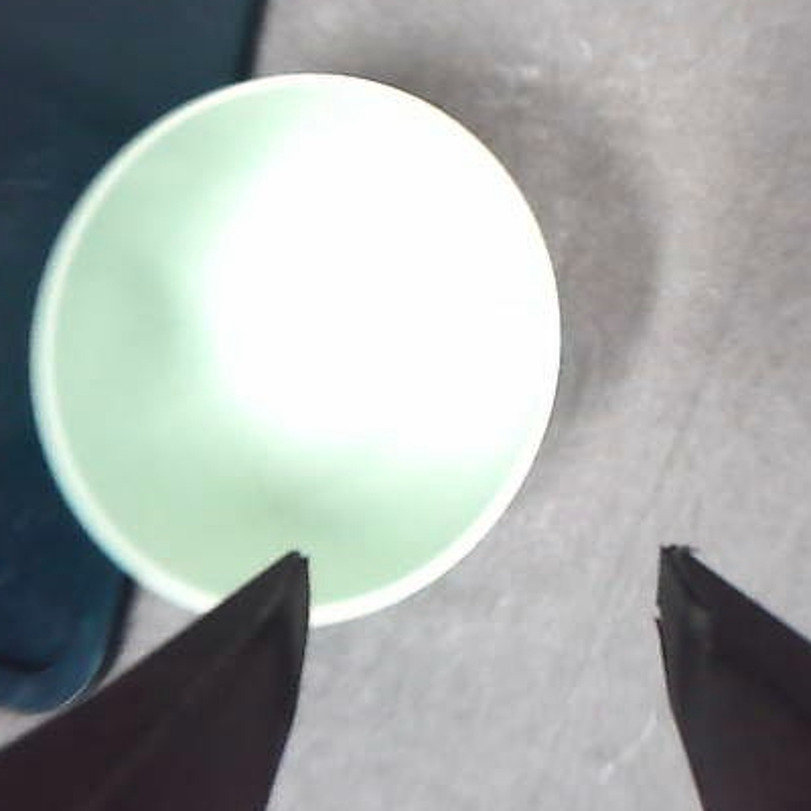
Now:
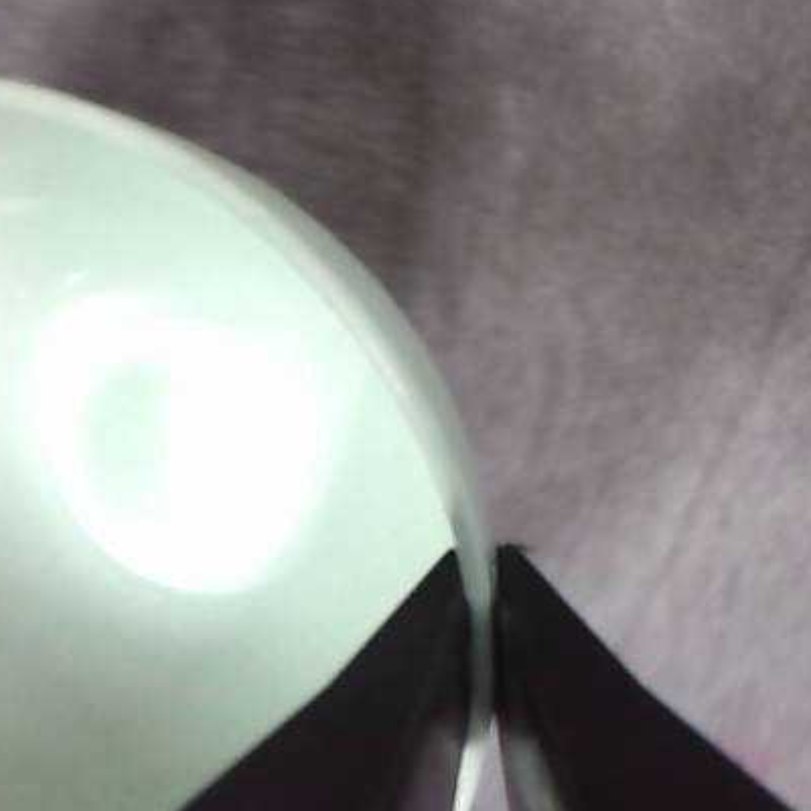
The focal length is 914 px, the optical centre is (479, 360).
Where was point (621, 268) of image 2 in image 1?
[626, 302]
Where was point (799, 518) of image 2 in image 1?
[739, 461]
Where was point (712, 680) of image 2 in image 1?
hidden
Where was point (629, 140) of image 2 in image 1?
[631, 227]
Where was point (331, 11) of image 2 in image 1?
hidden
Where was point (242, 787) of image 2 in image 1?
on the gripper
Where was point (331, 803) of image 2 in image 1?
on the gripper
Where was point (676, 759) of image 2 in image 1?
on the gripper
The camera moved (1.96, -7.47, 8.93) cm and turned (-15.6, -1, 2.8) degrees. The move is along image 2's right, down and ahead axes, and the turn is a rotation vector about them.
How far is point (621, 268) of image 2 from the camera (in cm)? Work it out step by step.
Same point in image 1: (626, 302)
Lens distortion: small
Corrected for the turn = (626, 302) rotated by (15.6, 1, -2.8) degrees = (642, 32)
Parallax in y = 32 - 268 = -236 px
Pixels from centre = 32 - 360 = -328 px
Depth = (focal length × move down - pixels from centre × move ahead) / parallax = (914 × (-7.47) - (-328) × 8.93) / (-236) = (-6827.58 - (-2929.04)) / (-236) = -3898.54 / (-236) = 16.5 cm
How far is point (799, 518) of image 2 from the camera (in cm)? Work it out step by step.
Same point in image 1: (739, 461)
Lens distortion: small
Corrected for the turn = (739, 461) rotated by (15.6, 1, -2.8) degrees = (757, 197)
Parallax in y = 197 - 518 = -321 px
Pixels from centre = 197 - 360 = -163 px
Depth = (focal length × move down - pixels from centre × move ahead) / parallax = (914 × (-7.47) - (-163) × 8.93) / (-321) = (-6827.58 - (-1455.59)) / (-321) = -5371.99 / (-321) = 16.7 cm
